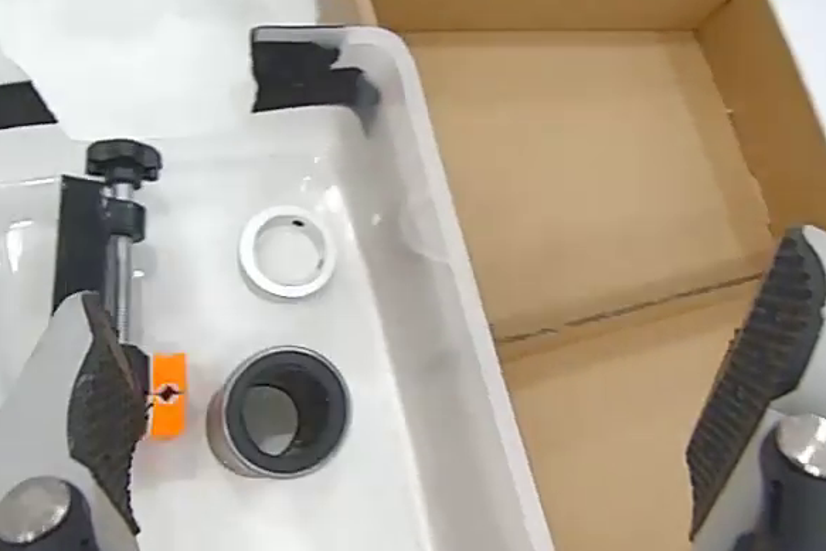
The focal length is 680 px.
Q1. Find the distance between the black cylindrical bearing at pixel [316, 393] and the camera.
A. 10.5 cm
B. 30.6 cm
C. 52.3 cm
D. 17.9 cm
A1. B

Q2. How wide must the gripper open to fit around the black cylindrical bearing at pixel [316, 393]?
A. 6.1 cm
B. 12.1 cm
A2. A

